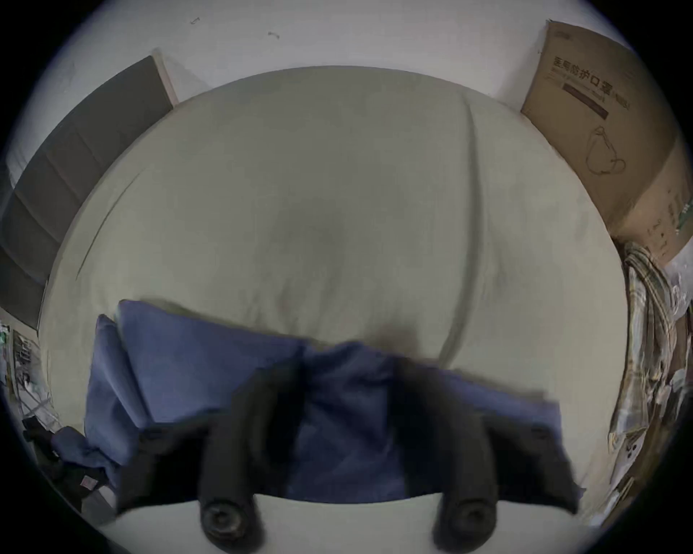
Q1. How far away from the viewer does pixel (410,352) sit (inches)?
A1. Roughly 3.9in from the viewpoint.

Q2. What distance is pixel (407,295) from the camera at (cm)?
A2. About 11.1cm.

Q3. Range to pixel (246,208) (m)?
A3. Around 0.140m.

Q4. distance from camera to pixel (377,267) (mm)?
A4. Estimated at 118mm.

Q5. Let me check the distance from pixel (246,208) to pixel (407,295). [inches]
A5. Somewhere around 5.1in.

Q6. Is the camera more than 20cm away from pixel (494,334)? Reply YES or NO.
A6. NO

